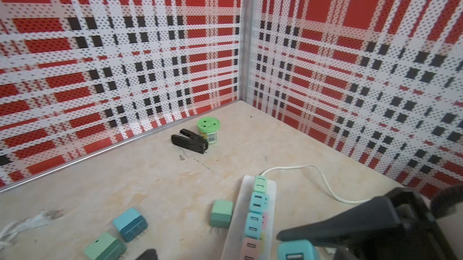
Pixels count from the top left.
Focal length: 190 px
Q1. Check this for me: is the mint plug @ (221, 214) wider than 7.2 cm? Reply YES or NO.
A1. NO

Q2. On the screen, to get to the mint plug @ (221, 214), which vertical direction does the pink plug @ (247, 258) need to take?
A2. Up

